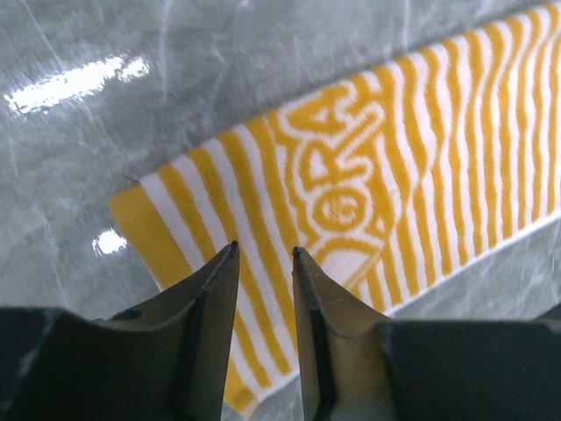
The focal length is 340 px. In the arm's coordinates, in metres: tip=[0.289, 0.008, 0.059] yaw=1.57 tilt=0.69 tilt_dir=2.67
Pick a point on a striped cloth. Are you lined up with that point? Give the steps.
Striped cloth: pixel (398, 171)
Spot straight below the gripper: (239, 221)
Error right in the picture ≈ 0.103 m
Error up in the picture ≈ 0.023 m
Picture right, in the arm's axes = (cos(yaw), sin(yaw)) = (cos(1.57), sin(1.57)) = (0.001, 1.000)
Picture up, in the arm's axes = (-sin(yaw), cos(yaw)) = (-1.000, 0.001)
Move = error right × picture right + error up × picture up = 0.103 × (0.001, 1.000) + 0.023 × (-1.000, 0.001) = (-0.023, 0.103) m
Target = tip + move = (0.289, 0.008) + (-0.023, 0.103) = (0.266, 0.111) m
Distance to move = √((-0.023)² + 0.103²) = 0.106 m
Lined up (within 0.02 m)? 0.106 ≥ 0.02, so no
